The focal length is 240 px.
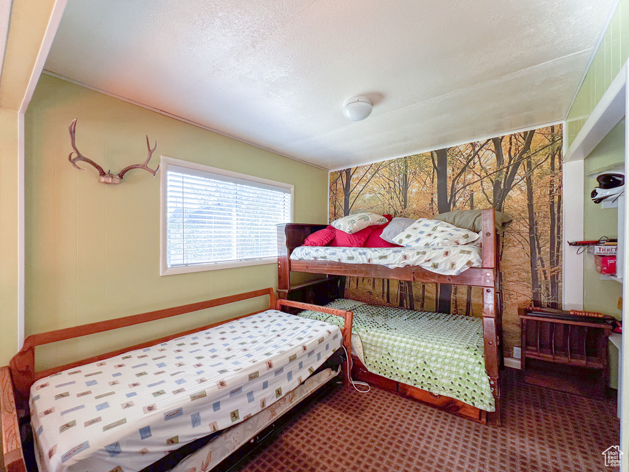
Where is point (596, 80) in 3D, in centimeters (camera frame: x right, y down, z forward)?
(166, -91, 144)

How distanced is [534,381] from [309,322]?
221cm

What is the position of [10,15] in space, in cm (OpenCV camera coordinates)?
(-93, -68, 75)

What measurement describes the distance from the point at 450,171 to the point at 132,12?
3130 mm

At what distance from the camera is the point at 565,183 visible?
2.37 meters

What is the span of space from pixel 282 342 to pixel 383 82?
2.11 m

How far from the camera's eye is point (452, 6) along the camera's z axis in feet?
3.77

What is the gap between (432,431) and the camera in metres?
1.79

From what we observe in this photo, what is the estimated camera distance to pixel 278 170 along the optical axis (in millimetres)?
3209

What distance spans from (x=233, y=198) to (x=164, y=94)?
1094mm

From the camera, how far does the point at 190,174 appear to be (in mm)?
2316

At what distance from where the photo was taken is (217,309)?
2.46 m

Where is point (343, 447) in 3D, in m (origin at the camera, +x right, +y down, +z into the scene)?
(0.19, 1.41, 1.63)

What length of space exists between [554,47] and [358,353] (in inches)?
102

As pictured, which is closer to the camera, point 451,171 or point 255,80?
point 255,80

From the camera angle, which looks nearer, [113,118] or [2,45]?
[2,45]

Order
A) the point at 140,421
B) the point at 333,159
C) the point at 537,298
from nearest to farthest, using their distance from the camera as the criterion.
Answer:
the point at 140,421
the point at 537,298
the point at 333,159

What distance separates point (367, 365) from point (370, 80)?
2.42 metres

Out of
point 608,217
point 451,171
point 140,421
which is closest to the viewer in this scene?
point 140,421

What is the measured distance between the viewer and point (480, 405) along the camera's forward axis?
5.88 ft

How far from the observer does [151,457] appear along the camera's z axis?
114 centimetres

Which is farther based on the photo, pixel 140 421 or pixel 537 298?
pixel 537 298

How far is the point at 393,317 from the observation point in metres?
2.76
